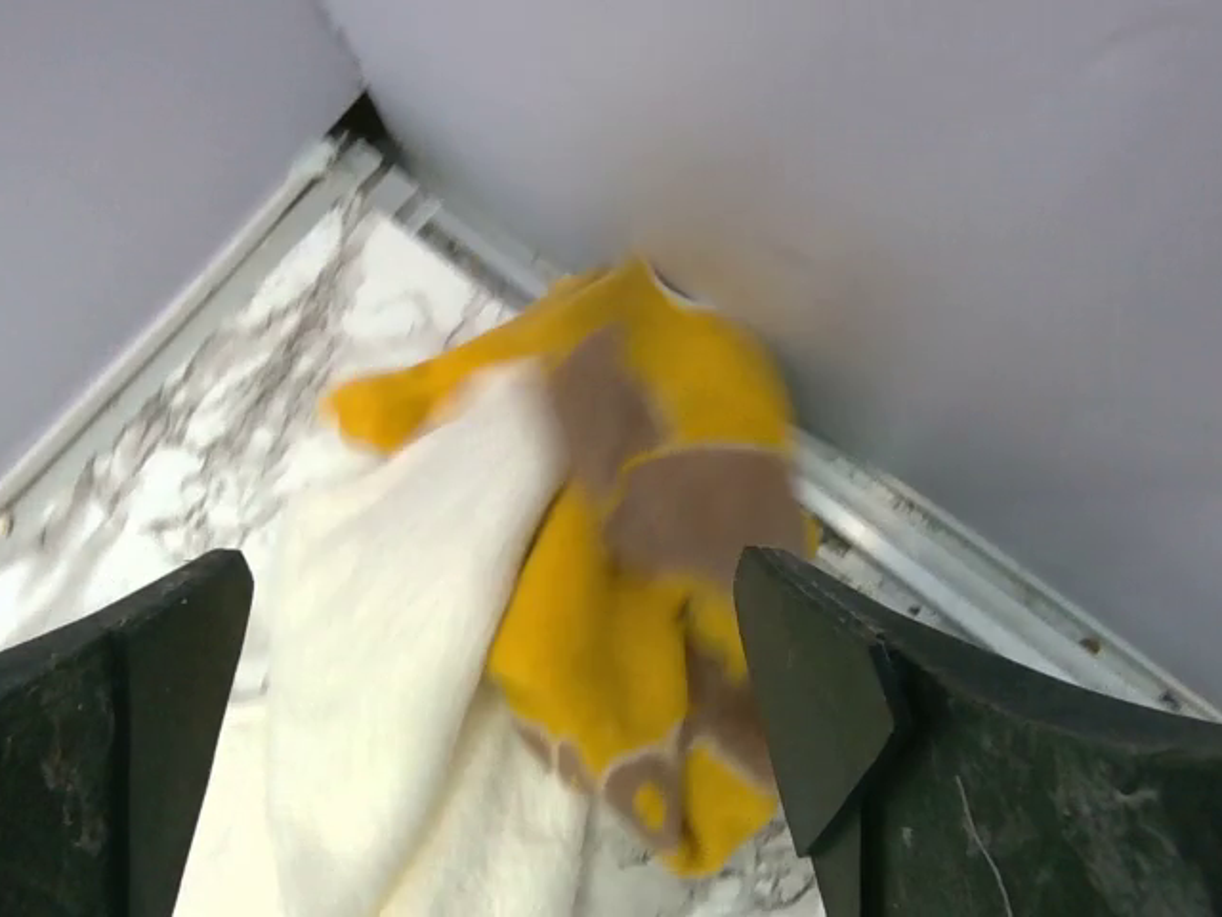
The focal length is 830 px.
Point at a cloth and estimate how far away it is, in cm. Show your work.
Pixel: (617, 673)
Edge pixels: (486, 653), (788, 474)
Span in pixels = √((788 - 486)² + (653 - 474)²) = 351 px
Actual span ≈ 12.3 cm
Depth = focal length × actual span / span in pixels = 830 × 12.3 / 351 = 29.1 cm
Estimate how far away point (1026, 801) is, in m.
0.07
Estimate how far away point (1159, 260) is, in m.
0.17
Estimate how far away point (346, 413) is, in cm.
35.2
